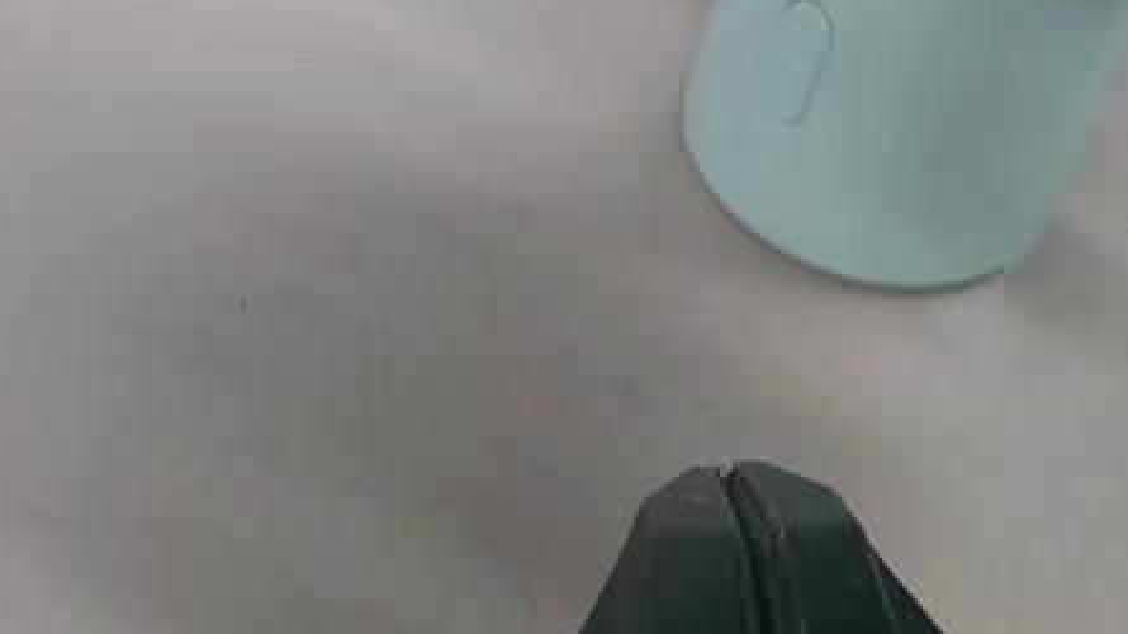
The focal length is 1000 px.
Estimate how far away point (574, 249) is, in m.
0.19
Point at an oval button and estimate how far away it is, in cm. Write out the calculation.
Position in the image: (799, 44)
Edges: (775, 117), (813, 4)
Apparent span = sqrt((813 - 775)**2 + (117 - 4)**2) = 119 px
Physical span ~ 2.1 cm
Depth = focal length * physical span / apparent span = 1000 * 2.1 / 119 = 17.6 cm
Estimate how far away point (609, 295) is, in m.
0.18
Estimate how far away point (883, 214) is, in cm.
18.6
